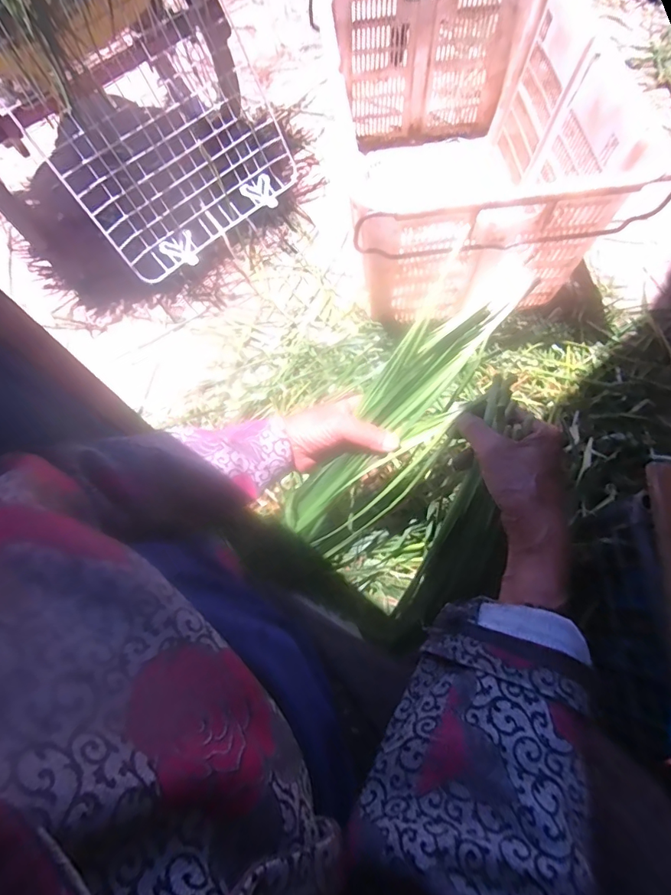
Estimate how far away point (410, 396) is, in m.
0.425
